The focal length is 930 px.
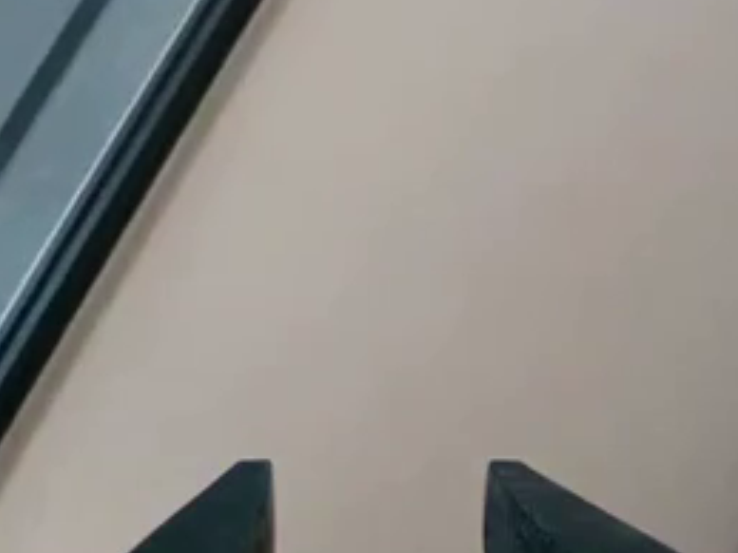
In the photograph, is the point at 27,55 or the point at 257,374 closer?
the point at 257,374

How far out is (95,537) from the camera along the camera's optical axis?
37.2cm

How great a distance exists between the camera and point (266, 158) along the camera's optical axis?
436 mm

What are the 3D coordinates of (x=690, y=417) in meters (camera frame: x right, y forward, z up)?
(0.110, 0.325, -0.049)

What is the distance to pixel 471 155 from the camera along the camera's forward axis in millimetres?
401

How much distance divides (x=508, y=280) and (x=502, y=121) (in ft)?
0.25

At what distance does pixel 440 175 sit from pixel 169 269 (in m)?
0.13

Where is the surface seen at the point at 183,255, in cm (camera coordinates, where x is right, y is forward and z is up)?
(-8.6, 42.5, 1.0)

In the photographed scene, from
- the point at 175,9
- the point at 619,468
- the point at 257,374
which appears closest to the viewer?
the point at 619,468

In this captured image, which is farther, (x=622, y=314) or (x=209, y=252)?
(x=209, y=252)

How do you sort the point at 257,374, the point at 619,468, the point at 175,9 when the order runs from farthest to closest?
the point at 175,9
the point at 257,374
the point at 619,468

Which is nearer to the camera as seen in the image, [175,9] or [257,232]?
[257,232]

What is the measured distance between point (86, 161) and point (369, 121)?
1.45 meters

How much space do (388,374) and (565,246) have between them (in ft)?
0.28

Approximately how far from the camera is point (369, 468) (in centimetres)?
35.1

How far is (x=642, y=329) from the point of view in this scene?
1.129ft

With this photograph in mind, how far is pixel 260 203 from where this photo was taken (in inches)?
16.72

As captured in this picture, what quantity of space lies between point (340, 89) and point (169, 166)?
0.302ft

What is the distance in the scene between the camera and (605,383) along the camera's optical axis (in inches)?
13.35

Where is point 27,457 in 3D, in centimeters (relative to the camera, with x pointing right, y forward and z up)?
(-15.4, 40.1, -8.2)

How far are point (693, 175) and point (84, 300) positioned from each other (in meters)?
0.27

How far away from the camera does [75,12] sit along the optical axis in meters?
1.99

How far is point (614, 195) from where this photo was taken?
372 millimetres
